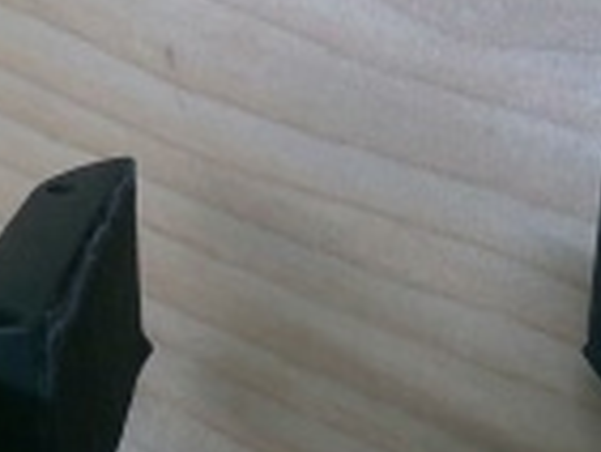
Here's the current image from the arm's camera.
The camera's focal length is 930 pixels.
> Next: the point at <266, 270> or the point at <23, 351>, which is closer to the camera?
the point at <23, 351>
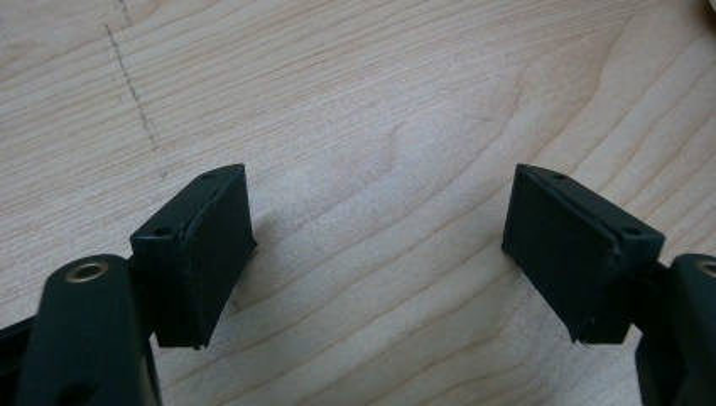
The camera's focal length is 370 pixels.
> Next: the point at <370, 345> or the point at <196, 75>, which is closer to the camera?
the point at <370, 345>
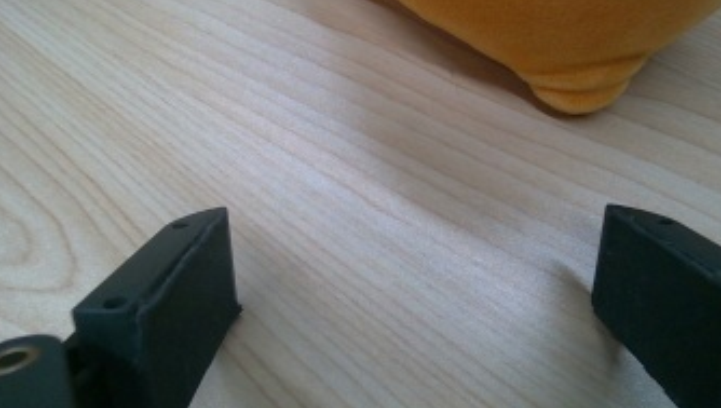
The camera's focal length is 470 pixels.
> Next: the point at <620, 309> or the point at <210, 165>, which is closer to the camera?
the point at <620, 309>
